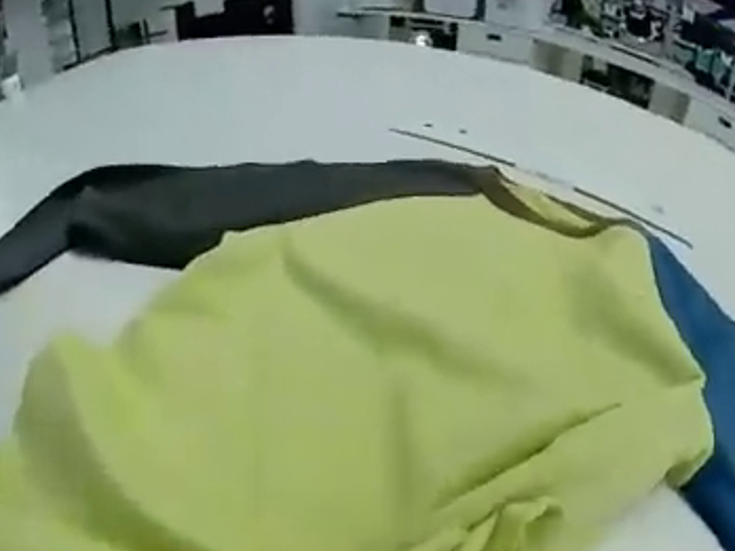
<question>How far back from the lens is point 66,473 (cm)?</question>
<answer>12.3 cm.</answer>
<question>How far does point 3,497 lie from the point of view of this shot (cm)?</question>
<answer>11.7 cm.</answer>
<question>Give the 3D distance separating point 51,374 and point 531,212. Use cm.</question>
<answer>28.7 cm.</answer>
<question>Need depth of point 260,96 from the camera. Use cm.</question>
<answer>53.5 cm.</answer>
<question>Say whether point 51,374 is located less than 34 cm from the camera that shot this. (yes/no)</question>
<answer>Yes.</answer>
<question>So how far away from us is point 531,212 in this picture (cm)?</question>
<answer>28.7 cm.</answer>
